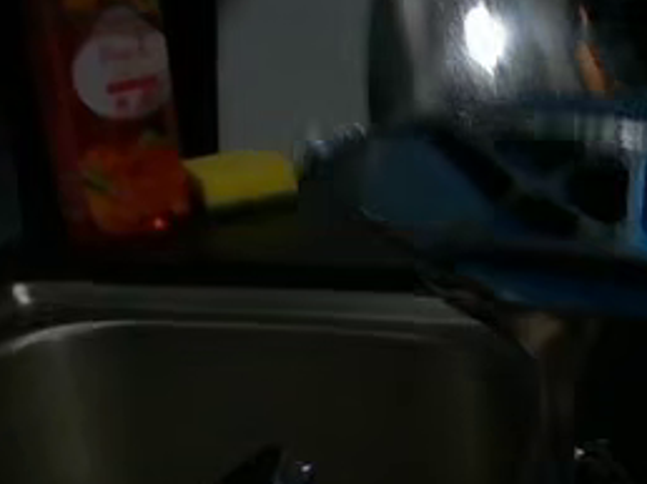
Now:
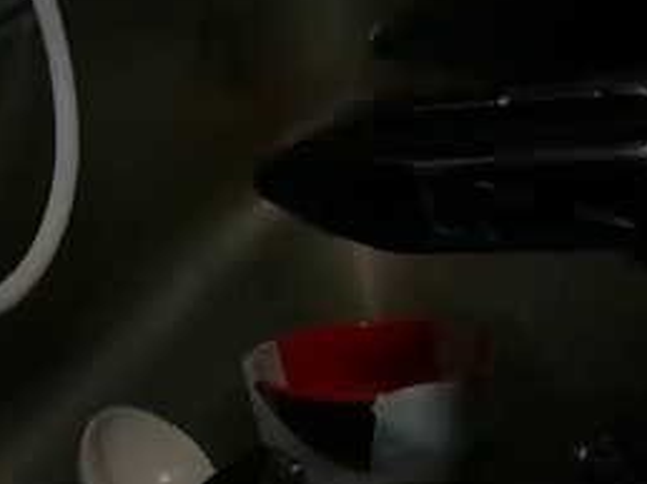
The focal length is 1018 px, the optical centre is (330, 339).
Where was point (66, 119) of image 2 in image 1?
out of view
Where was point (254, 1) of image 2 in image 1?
[6, 447]
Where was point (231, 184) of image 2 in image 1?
out of view
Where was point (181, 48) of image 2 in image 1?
out of view
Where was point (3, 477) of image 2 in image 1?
out of view
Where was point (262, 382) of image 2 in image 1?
out of view
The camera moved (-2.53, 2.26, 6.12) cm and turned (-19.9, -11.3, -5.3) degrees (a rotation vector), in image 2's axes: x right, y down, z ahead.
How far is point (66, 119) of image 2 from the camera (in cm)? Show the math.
In image 1: out of view, so can't triangulate
Estimated depth: about 45.4 cm
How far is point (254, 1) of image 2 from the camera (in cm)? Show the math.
In image 1: (6, 447)
Lens distortion: small
Without the rotation = (6, 447) rotated by (19.9, 11.3, 5.3) degrees = (220, 69)
Parallax in y = 69 - 1 = 68 px
Pixels from centre = 69 - 339 = -270 px
Depth = (focal length * move down - pixels from centre * move ahead) / parallax = (1018 * 2.26 - (-270) * 6.12) / 68 = (2300.68 - (-1652.4)) / 68 = 3953.08 / 68 = 58.1 cm
